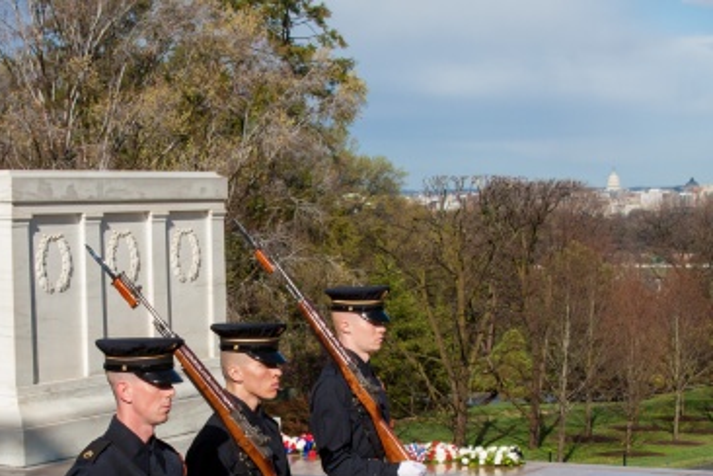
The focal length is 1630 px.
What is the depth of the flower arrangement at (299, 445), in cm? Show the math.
Endpoints: (284, 444), (315, 444)
Physical size ≈ 25.7 cm
Size in the image = 315 − 284 = 31 px
Distance from the camera = focal length × physical size / size in the image = 1630 × 25.7 / 31 = 1351.3 cm
